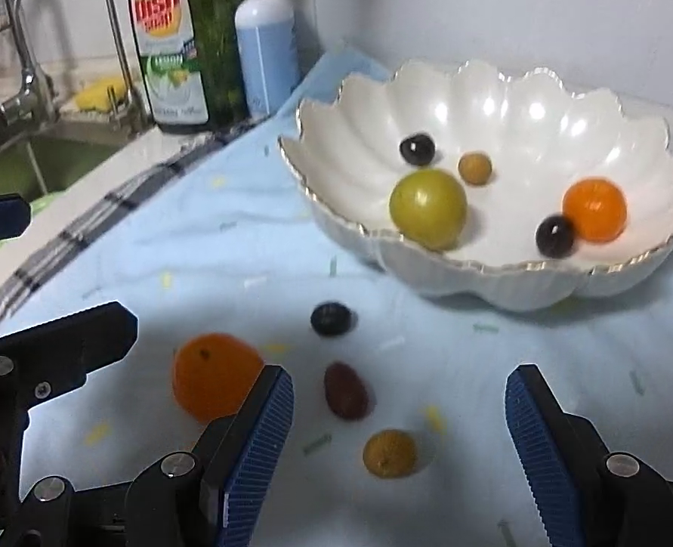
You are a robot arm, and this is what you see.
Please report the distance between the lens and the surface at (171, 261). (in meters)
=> ~0.308 m
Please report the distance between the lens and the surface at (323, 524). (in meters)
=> ~0.175 m
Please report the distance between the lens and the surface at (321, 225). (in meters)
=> ~0.258 m
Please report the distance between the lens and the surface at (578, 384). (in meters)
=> ~0.207 m
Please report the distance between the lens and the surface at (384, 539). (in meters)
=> ~0.167 m
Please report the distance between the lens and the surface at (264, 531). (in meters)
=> ~0.174 m
